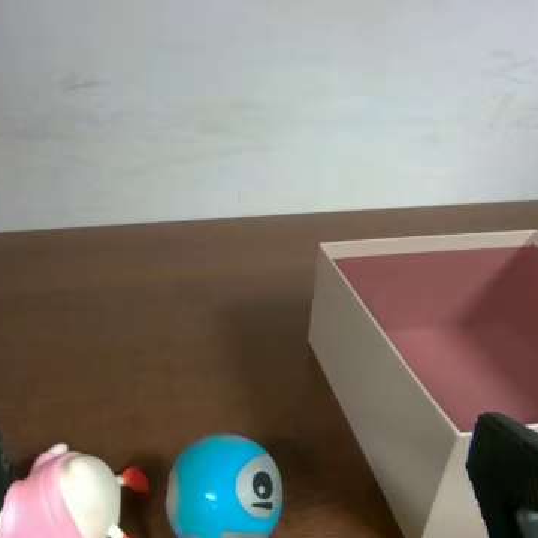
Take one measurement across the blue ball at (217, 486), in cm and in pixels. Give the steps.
True span ≈ 5.6 cm
Endpoints: (168, 486), (281, 486)
Span in pixels = 281 − 168 = 113 px
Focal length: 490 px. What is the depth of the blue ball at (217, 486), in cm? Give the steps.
Distance from the camera = focal length × true span / span in pixels = 490 × 5.6 / 113 = 24.3 cm
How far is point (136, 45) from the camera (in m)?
0.523
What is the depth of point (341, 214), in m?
0.667
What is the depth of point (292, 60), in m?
0.566
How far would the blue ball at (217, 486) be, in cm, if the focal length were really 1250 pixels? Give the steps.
Distance from the camera = focal length × true span / span in pixels = 1250 × 5.6 / 113 = 61.9 cm
